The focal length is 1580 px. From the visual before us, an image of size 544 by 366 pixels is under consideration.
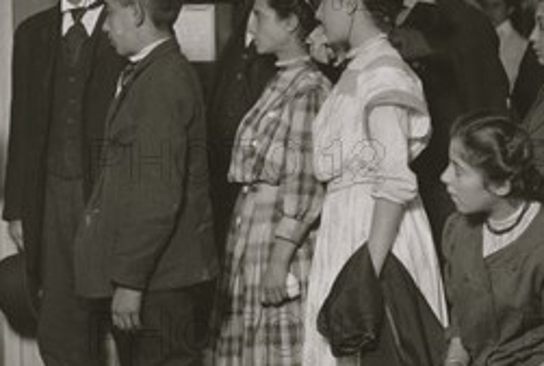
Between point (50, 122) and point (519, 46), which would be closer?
point (50, 122)

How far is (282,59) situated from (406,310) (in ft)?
2.86

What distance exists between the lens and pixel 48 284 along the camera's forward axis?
518cm

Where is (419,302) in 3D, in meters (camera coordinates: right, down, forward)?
(0.40, 0.33, 4.30)

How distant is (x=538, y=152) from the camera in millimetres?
4424

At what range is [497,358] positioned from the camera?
3.94 m

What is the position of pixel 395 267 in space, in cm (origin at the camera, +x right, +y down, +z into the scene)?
(33, 23, 426)

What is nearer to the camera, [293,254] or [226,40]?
[293,254]

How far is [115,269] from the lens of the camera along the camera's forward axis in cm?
424

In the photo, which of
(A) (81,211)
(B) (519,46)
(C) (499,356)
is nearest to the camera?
(C) (499,356)

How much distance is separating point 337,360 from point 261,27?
999 mm

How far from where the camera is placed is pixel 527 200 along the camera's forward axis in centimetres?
396

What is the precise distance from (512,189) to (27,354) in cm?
221

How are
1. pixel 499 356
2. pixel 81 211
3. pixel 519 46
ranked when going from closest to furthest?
pixel 499 356, pixel 81 211, pixel 519 46

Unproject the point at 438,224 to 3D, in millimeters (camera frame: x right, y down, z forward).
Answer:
(522, 129, 4923)

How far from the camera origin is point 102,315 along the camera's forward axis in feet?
17.5

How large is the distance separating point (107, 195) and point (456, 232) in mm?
985

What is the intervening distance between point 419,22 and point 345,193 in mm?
764

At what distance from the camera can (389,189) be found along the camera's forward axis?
166 inches

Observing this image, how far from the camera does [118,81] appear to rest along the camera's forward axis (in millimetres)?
4867

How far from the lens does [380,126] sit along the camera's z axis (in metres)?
4.24

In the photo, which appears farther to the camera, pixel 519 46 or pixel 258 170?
pixel 519 46

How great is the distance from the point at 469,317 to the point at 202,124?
3.03ft
